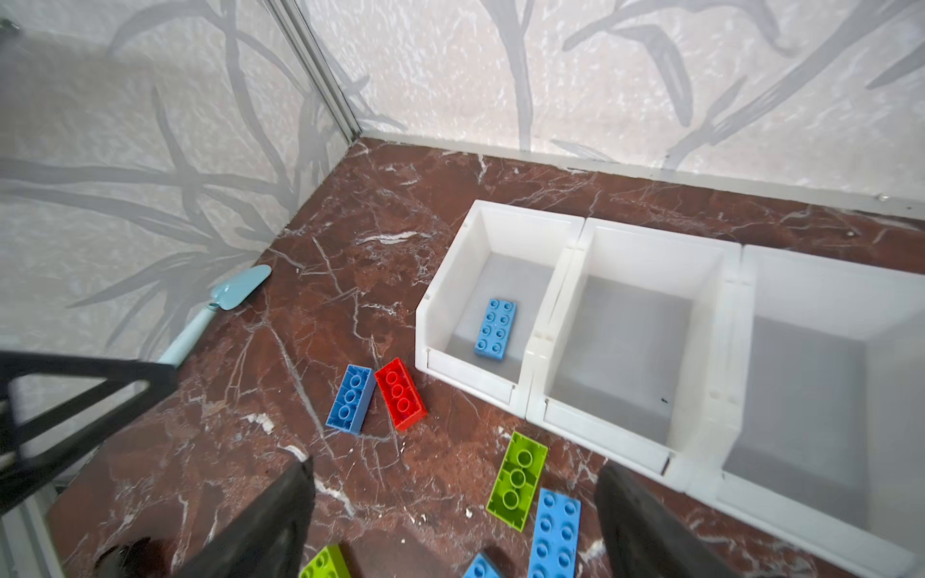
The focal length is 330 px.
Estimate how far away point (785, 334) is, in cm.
28.9
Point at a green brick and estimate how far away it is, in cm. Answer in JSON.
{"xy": [525, 456], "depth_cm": 28.8}
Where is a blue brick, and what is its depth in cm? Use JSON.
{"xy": [499, 314], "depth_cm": 36.4}
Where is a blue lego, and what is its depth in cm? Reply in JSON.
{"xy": [354, 394], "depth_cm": 35.8}
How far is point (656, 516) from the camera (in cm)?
6.9
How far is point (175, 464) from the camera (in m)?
0.403
